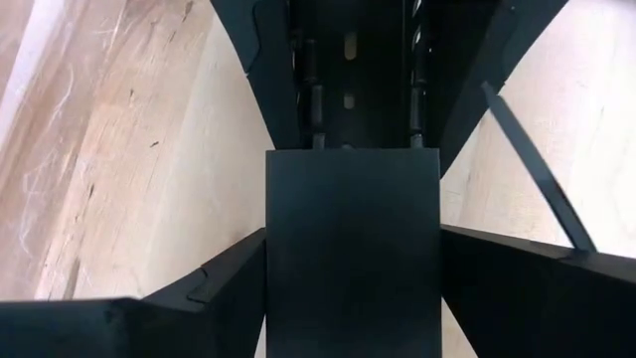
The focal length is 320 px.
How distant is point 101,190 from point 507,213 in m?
0.184

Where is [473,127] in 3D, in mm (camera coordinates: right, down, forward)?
(44, -15, 92)

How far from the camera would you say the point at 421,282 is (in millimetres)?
89

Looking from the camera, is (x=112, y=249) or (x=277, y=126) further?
(x=112, y=249)

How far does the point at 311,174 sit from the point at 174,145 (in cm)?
8.8

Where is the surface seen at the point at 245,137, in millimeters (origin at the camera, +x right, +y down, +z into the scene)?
(-34, -20, 148)

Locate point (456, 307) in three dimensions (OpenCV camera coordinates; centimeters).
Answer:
(3.7, 3.4, 8.7)

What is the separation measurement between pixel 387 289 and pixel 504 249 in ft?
0.105

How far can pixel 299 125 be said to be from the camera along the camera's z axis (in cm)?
9.3

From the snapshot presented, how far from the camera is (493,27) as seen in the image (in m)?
0.075

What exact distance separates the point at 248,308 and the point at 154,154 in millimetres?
103

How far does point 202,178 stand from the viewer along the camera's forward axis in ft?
0.482

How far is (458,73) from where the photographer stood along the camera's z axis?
87 mm

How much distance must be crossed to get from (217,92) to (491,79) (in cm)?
11.5

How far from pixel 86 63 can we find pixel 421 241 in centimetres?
16.9

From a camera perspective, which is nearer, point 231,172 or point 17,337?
point 17,337

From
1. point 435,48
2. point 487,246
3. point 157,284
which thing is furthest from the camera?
point 157,284

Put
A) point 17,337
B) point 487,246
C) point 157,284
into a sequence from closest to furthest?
point 17,337 → point 487,246 → point 157,284

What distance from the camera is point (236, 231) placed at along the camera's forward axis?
145 millimetres

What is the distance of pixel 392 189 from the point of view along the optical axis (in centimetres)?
9.1

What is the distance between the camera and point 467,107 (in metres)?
0.088

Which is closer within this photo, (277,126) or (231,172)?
(277,126)

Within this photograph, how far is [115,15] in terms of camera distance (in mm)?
154
